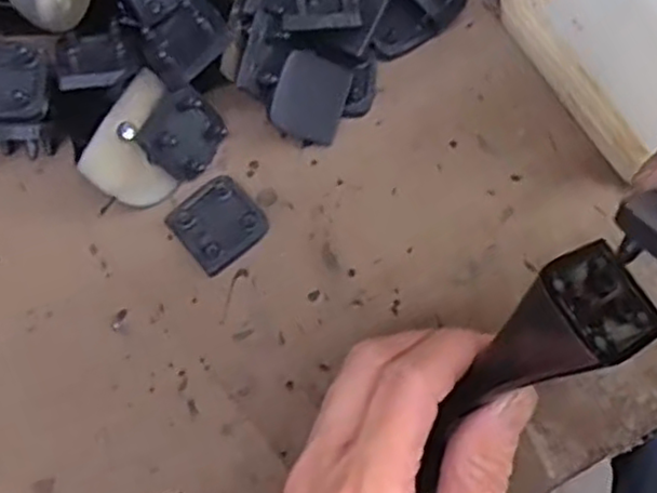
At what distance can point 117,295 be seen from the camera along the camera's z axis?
0.304m

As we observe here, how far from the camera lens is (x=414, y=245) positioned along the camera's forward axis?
311 millimetres

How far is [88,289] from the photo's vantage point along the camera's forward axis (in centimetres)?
30.4

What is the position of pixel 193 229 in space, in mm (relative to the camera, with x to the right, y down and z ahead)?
(-56, -7, 310)

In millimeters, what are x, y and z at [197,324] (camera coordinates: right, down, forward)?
(-52, 31, 300)

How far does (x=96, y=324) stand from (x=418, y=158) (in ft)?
0.490

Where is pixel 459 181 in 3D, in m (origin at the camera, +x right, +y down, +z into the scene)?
(0.056, -0.028, 0.318)

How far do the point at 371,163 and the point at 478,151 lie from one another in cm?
4.6

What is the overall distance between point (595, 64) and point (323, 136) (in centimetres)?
11.5

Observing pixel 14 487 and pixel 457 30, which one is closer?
pixel 14 487

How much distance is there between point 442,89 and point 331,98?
52mm

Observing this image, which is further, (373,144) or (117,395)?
(373,144)

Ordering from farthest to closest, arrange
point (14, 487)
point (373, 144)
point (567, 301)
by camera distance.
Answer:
point (373, 144) > point (14, 487) > point (567, 301)

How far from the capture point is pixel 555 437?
0.955 ft

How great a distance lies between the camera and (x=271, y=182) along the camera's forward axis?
1.042ft

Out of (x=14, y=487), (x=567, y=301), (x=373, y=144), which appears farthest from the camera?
(x=373, y=144)

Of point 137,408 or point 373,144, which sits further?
point 373,144

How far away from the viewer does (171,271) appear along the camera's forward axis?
30.6 centimetres

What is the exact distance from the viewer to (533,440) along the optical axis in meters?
0.291

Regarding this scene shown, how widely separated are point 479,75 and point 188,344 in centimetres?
17.0

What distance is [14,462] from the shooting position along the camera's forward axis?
28.6 cm

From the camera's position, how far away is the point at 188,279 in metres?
0.305
